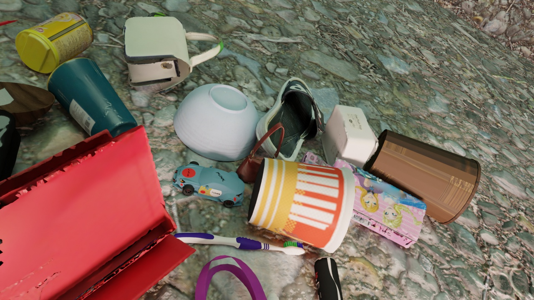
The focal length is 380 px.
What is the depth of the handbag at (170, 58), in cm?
69.8
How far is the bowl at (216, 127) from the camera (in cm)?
64.3
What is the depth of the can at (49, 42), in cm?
61.1
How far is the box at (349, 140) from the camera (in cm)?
71.5
